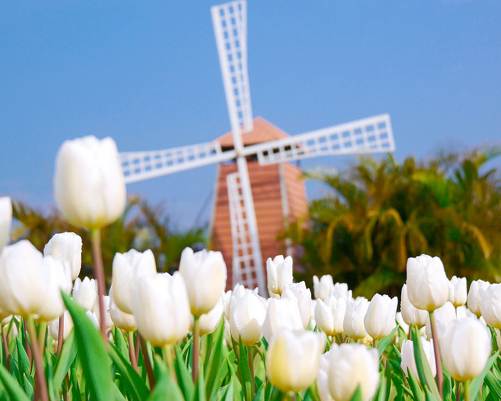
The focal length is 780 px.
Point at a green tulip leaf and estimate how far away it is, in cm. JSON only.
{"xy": [65, 360], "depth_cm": 71.9}
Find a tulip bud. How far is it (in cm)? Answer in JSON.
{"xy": [90, 182], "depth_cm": 57.1}
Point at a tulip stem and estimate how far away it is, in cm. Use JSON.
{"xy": [99, 278], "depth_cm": 56.4}
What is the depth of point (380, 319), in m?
0.85
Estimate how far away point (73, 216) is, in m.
0.58
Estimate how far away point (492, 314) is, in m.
0.88
